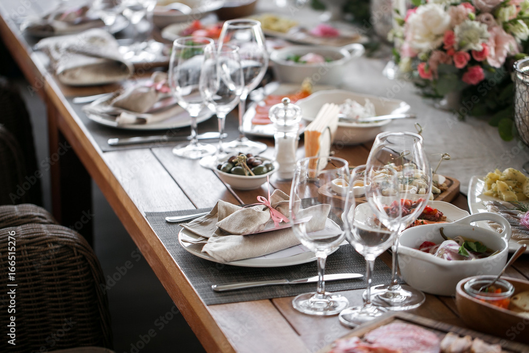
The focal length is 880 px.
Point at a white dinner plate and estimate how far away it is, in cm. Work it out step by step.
Position in the image: (261, 260)
Endpoints: (180, 244), (345, 244)
Apparent size = 345 − 180 = 165 px
Actual size ≈ 25.6 cm
Distance = focal length × actual size ÷ apparent size = 880 × 25.6 ÷ 165 = 136.5 cm
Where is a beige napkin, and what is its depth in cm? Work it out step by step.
Position in the image: (248, 225)
Endpoints: (182, 240), (327, 216)
Apparent size = √((327 − 182)² + (240 − 216)²) = 147 px
Actual size ≈ 23.3 cm
Distance = focal length × actual size ÷ apparent size = 880 × 23.3 ÷ 147 = 139.5 cm
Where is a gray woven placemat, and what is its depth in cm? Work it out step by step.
Position in the image: (243, 274)
Endpoints: (171, 253), (386, 282)
Apparent size = √((386 − 171)² + (282 − 253)²) = 217 px
Actual size ≈ 33.6 cm
Distance = focal length × actual size ÷ apparent size = 880 × 33.6 ÷ 217 = 136.3 cm
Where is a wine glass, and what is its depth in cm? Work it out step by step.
Position in the image: (410, 200)
Endpoints: (398, 310), (404, 132)
Apparent size = √((404 − 398)² + (310 − 132)²) = 178 px
Actual size ≈ 25.5 cm
Distance = focal length × actual size ÷ apparent size = 880 × 25.5 ÷ 178 = 126.1 cm
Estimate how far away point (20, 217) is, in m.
1.806
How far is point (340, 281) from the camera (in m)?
1.329
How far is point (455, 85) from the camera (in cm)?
205.7
